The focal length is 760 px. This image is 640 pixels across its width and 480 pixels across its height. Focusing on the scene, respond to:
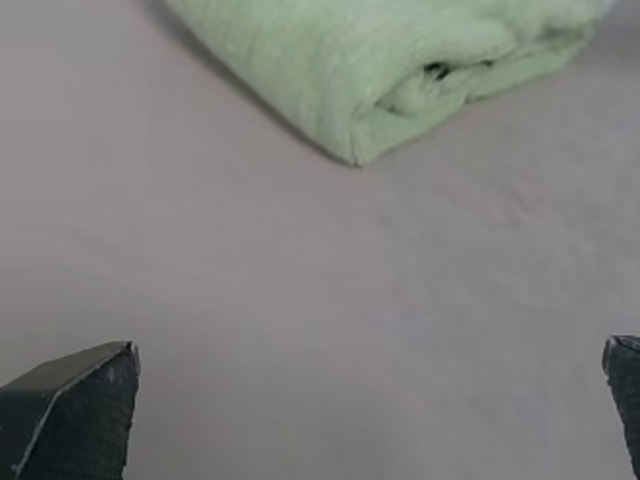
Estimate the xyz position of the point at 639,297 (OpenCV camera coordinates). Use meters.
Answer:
(0.095, 0.018, 0.229)

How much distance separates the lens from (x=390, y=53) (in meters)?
0.247

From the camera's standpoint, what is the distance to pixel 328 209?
0.230 m

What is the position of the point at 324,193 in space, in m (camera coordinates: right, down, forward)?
(0.001, -0.014, 0.235)

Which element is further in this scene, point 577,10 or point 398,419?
point 577,10

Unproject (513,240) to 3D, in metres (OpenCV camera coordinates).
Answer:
(0.059, 0.000, 0.234)

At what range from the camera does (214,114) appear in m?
0.255

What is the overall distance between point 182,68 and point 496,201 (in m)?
0.118

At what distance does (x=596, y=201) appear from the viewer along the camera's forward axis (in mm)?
254

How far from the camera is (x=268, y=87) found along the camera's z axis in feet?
0.845

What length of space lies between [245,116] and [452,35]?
0.074 meters

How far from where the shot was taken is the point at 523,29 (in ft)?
0.911

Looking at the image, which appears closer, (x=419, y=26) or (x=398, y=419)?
(x=398, y=419)

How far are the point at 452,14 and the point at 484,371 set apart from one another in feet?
0.434

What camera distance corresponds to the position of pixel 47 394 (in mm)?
75

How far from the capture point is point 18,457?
0.216 feet

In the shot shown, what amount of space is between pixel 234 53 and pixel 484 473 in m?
0.162

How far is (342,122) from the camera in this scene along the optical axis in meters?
0.245

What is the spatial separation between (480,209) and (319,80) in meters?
0.066

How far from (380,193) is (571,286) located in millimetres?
63

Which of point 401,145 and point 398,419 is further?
point 401,145
